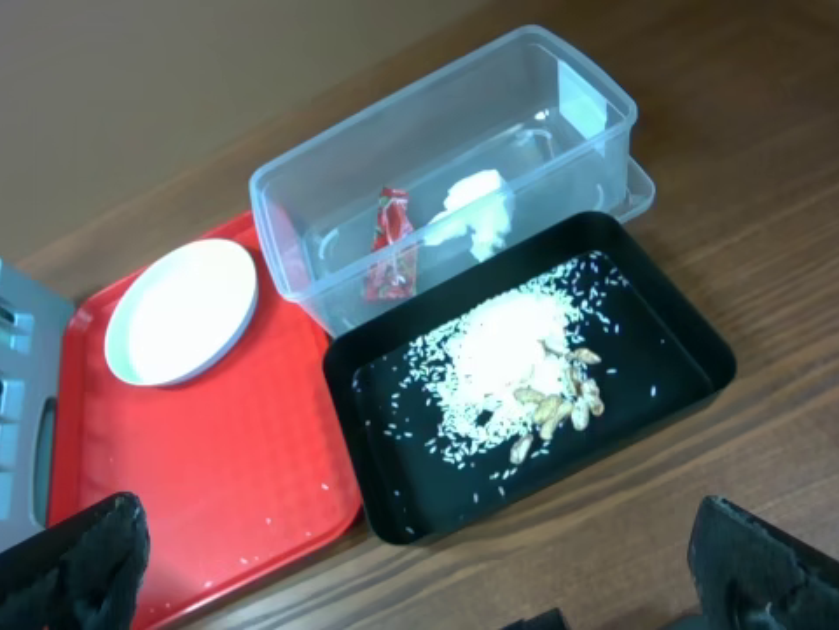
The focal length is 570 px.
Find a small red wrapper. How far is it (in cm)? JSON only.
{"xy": [390, 280], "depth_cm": 46.3}
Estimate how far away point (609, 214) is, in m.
0.45
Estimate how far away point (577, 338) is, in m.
0.45
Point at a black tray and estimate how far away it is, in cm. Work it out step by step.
Location: (661, 349)
Edges: (352, 456), (677, 291)
Apparent size = √((677 - 352)² + (456 - 291)²) = 364 px
Actual size ≈ 26.9 cm
Depth = focal length · actual size / apparent size = 570 · 26.9 / 364 = 42.1 cm
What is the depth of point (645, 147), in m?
0.53
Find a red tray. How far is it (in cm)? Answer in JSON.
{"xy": [222, 445], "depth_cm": 50.4}
